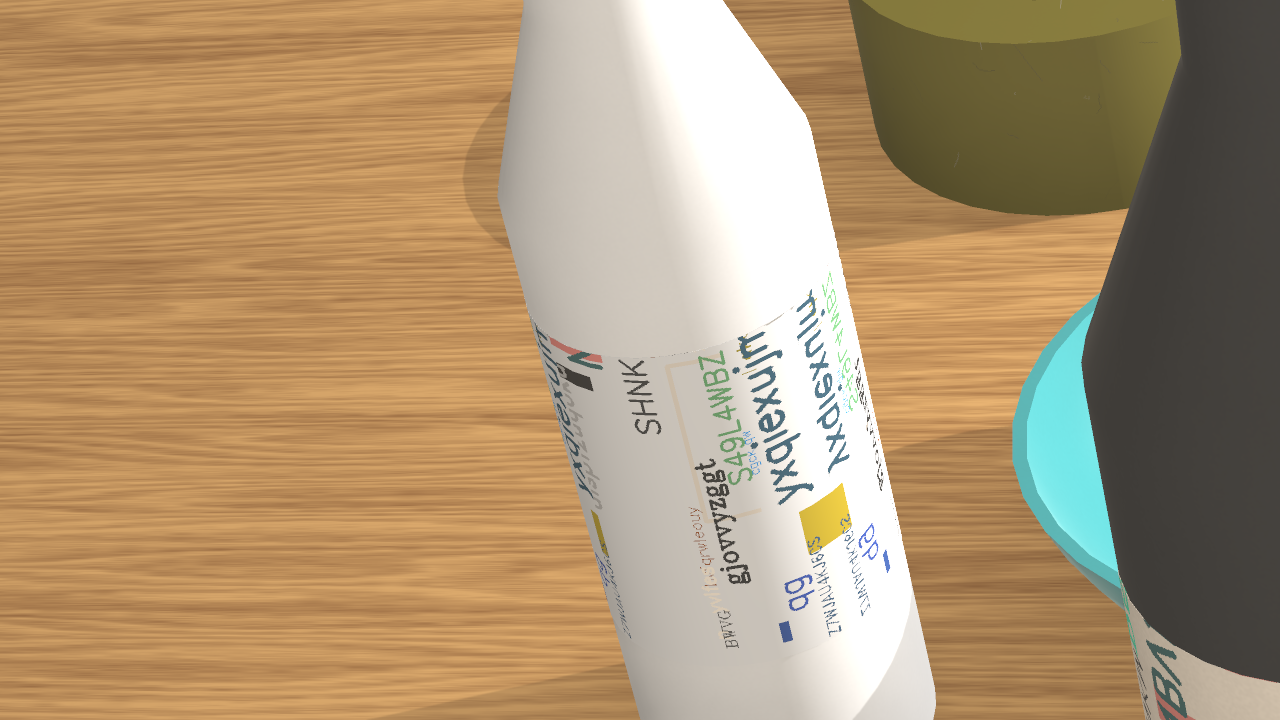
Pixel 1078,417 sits 89.7cm from the camera.
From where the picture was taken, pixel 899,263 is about 101.1cm away.
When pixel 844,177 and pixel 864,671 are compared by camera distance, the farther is pixel 844,177.
